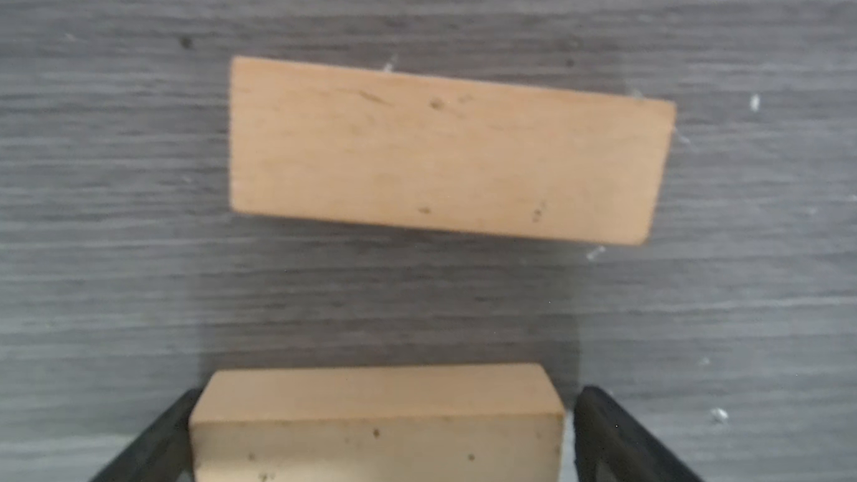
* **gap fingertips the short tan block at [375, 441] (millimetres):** 14
